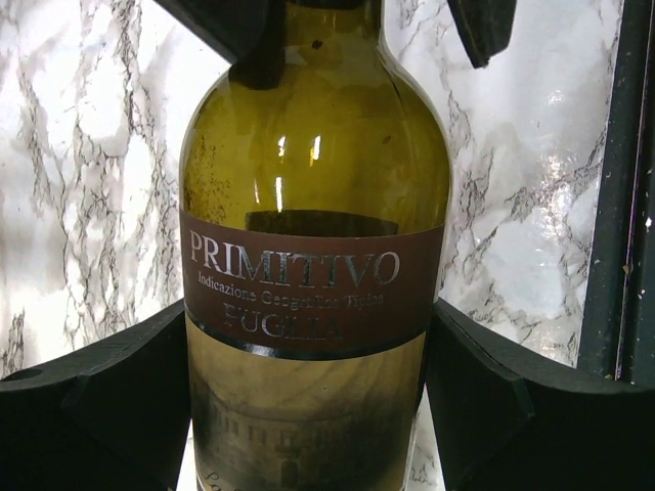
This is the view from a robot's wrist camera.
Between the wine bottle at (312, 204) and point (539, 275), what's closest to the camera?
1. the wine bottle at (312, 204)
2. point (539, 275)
1

